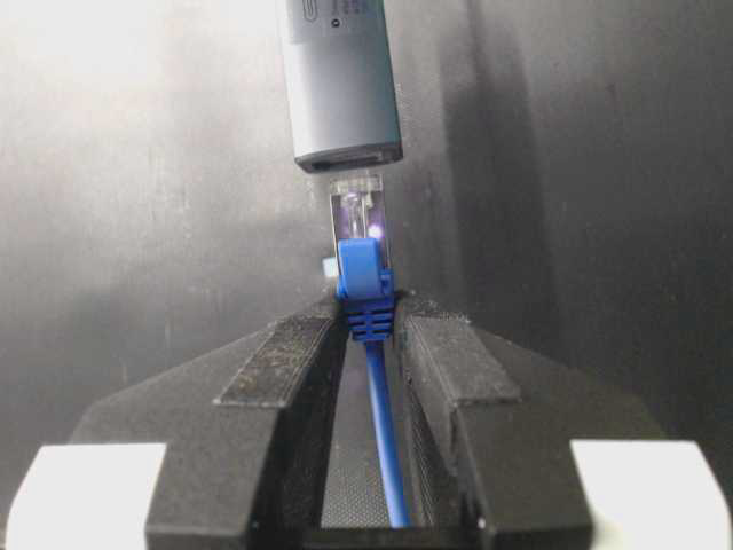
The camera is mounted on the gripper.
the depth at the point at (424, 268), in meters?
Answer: 0.238 meters
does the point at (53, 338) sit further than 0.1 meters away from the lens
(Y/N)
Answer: Y
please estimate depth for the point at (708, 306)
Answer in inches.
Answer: 8.9 inches
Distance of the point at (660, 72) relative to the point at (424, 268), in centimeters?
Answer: 9.9 centimeters
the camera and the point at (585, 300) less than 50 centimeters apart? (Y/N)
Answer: Y
